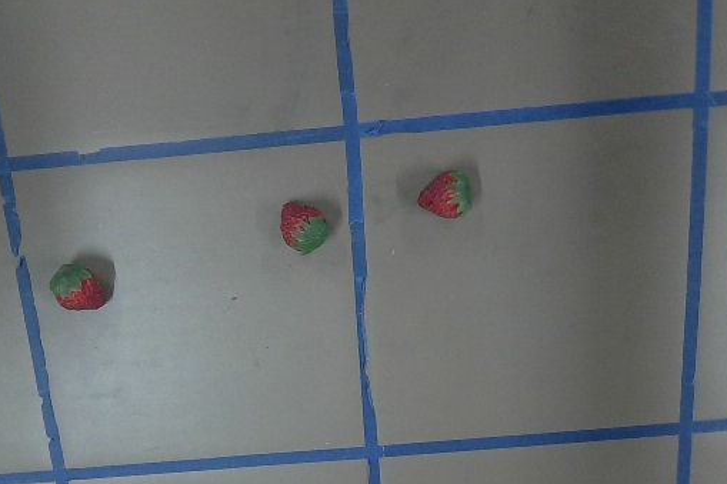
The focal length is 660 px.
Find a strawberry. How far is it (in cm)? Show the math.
Pixel: (446, 196)
Edges: (420, 194), (472, 194)
Span in pixels = 472 - 420 = 52 px
Real span ~ 3.4 cm
Depth = focal length * real span / span in pixels = 660 * 3.4 / 52 = 43.2 cm
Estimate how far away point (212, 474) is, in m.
0.52
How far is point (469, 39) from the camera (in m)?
0.44
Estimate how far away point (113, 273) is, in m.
0.48
